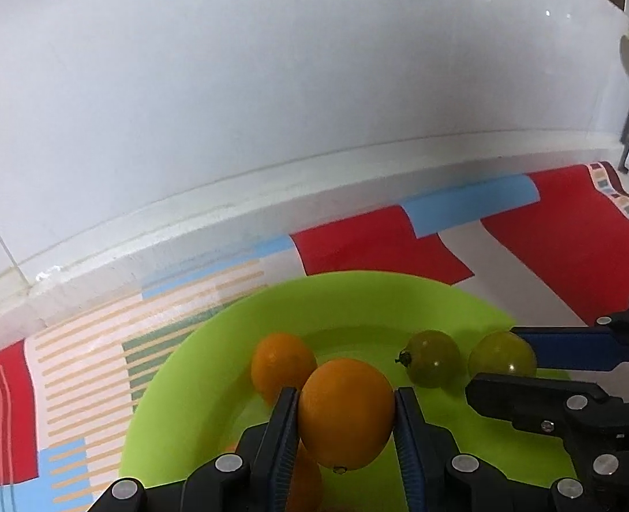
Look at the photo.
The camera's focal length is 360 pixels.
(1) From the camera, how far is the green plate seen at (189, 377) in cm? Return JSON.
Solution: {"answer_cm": 15.7}
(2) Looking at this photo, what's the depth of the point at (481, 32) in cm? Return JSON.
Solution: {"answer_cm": 21.4}
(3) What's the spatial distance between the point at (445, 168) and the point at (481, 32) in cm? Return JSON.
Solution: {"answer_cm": 12.1}
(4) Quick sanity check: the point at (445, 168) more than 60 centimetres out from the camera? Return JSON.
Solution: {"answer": false}
